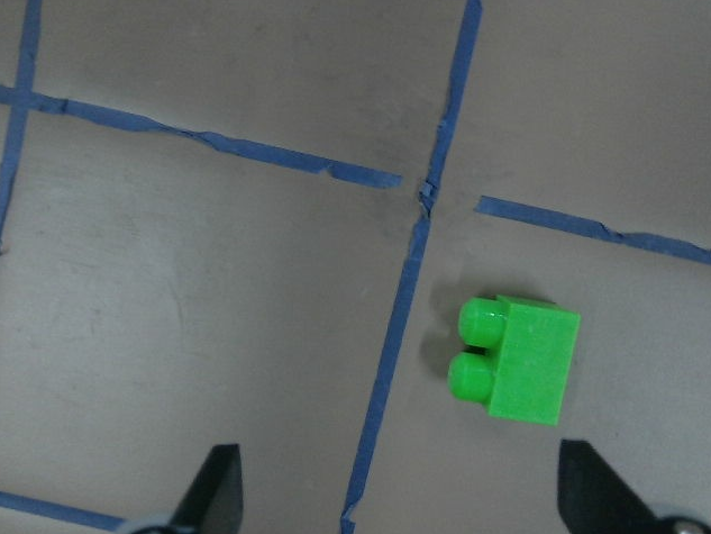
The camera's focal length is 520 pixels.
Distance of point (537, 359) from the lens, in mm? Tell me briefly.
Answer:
It's about 276mm away.
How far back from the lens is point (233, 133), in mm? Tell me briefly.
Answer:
Close to 298mm.
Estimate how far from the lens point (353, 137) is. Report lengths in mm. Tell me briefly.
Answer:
298mm from the camera.
